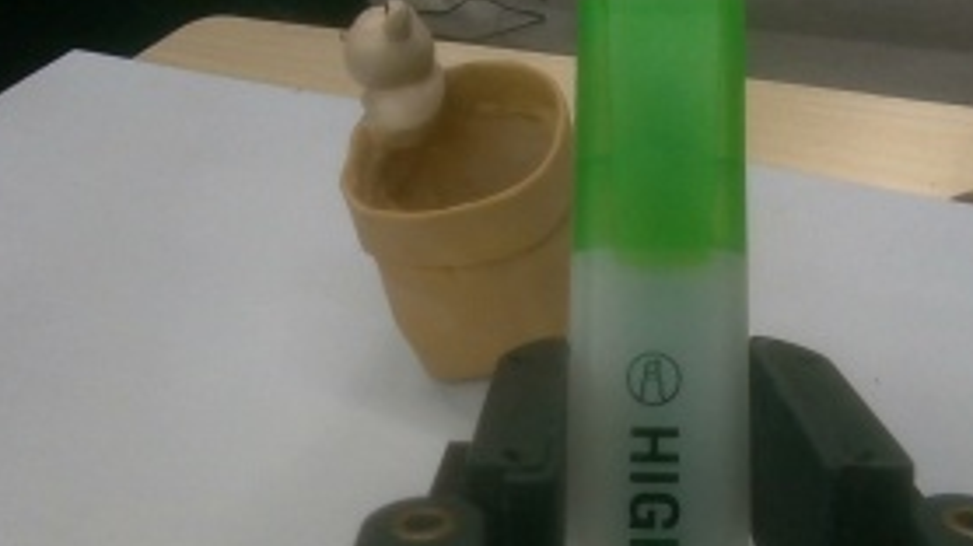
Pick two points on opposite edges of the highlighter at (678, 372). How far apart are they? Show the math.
Real span ≈ 2.1 cm
Edges: (568, 372), (747, 372)
Span in pixels = 747 − 568 = 179 px
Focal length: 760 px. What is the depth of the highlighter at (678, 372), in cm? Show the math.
Distance from the camera = focal length × real span / span in pixels = 760 × 2.1 / 179 = 8.9 cm
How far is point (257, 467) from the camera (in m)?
0.250
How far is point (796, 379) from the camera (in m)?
0.088
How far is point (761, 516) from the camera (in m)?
0.090
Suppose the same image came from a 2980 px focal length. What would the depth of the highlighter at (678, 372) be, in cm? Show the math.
Distance from the camera = focal length × real span / span in pixels = 2980 × 2.1 / 179 = 35.0 cm
